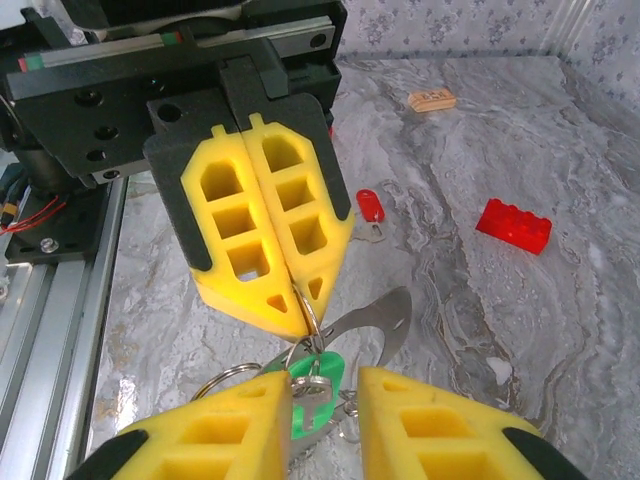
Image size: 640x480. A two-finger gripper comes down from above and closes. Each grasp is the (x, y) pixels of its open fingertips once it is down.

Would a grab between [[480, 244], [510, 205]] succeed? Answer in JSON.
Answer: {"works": true}

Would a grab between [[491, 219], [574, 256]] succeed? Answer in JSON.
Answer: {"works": false, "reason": "finger_hits_object"}

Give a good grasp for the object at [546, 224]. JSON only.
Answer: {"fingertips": [[471, 213], [551, 251]]}

